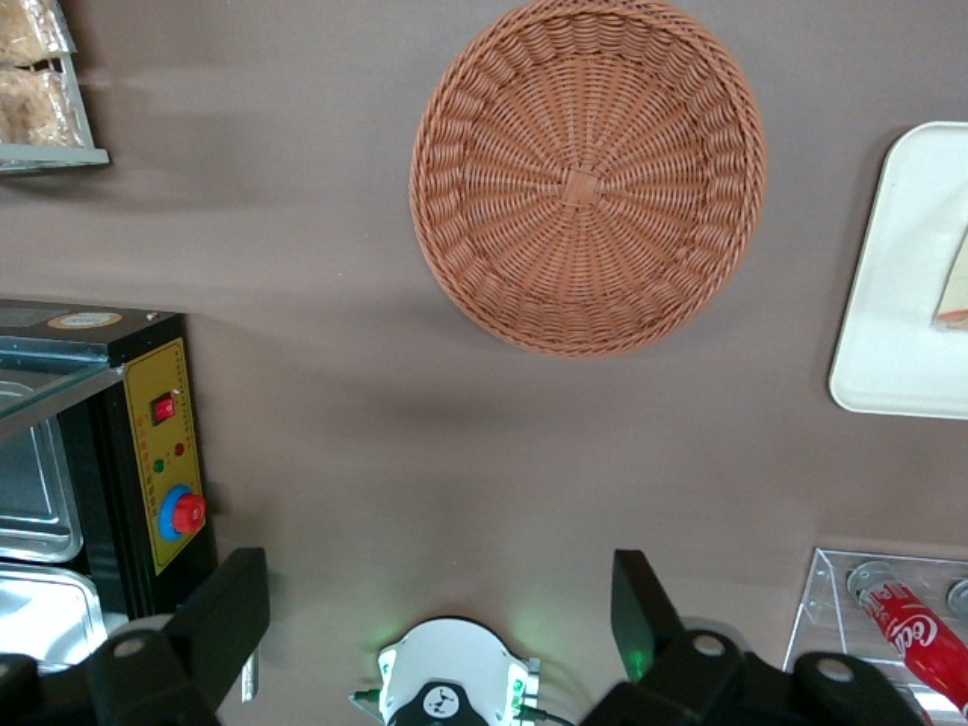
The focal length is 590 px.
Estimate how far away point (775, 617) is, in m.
0.677
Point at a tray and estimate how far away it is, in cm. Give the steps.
Pixel: (899, 366)
Edge pixels: (898, 142), (898, 413)
Size in pixels = 413 - 142 = 271 px
Actual size ≈ 25.5 cm
Distance = focal length * actual size / size in pixels = 590 * 25.5 / 271 = 55.5 cm
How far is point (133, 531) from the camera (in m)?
0.557
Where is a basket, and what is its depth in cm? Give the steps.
Pixel: (590, 170)
Edge pixels: (412, 178), (764, 178)
Size in pixels = 764 - 412 = 352 px
Actual size ≈ 28.8 cm
Distance = focal length * actual size / size in pixels = 590 * 28.8 / 352 = 48.3 cm
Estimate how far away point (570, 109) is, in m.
0.505
